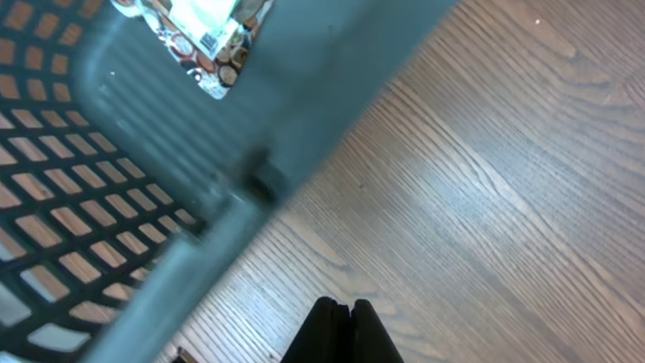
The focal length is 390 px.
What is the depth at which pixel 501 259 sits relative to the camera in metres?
0.351

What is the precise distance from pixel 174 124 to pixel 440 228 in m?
0.272

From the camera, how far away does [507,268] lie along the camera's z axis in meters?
0.350

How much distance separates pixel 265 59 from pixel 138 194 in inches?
6.41

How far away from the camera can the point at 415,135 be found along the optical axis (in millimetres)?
356

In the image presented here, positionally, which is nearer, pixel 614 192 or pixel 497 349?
pixel 614 192

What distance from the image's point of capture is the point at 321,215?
37.9 centimetres

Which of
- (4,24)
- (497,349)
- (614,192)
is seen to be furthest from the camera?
(497,349)

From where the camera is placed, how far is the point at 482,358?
0.362 meters

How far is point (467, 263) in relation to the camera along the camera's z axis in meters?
0.357

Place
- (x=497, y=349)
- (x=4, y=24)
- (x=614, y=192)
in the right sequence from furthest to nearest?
1. (x=497, y=349)
2. (x=614, y=192)
3. (x=4, y=24)

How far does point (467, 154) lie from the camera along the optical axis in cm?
34.9

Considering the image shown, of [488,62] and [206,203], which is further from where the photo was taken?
[206,203]

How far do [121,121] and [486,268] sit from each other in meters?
0.378

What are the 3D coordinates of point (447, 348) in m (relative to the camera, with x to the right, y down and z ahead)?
(0.122, 0.163, 0.368)

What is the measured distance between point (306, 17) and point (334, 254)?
0.731 ft

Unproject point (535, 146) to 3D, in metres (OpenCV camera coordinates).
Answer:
(0.194, -0.032, 0.337)

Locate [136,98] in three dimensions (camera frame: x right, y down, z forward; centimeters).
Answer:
(-17.7, -7.9, 37.5)

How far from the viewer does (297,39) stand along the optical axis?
1.126ft

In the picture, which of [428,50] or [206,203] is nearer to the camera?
[428,50]

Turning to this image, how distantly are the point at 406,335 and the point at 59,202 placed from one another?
31.6 cm

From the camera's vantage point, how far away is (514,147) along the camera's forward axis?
13.40 inches

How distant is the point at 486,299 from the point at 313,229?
17.9 centimetres
